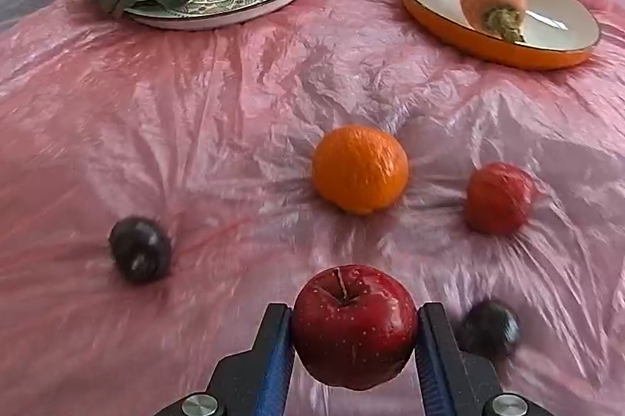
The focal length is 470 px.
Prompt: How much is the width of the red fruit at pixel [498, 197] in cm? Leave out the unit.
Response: 3.1

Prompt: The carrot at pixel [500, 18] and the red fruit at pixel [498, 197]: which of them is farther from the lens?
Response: carrot

